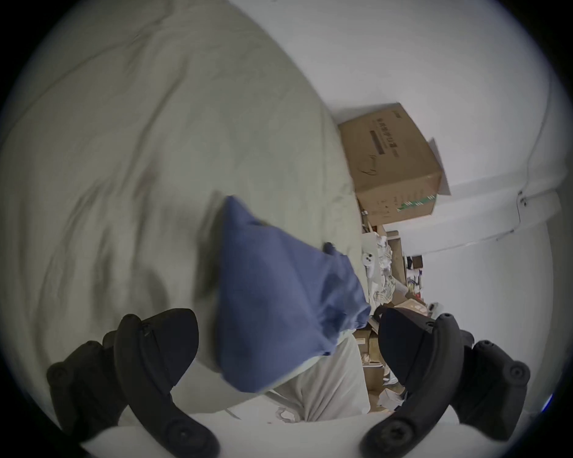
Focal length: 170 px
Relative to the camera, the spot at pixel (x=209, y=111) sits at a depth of 6 in.
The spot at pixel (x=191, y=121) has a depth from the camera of 6 in.
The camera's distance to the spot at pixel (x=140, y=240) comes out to 4 in.
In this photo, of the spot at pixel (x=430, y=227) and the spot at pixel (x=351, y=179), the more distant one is the spot at pixel (x=430, y=227).
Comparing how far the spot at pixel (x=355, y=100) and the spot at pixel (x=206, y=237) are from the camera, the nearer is the spot at pixel (x=206, y=237).
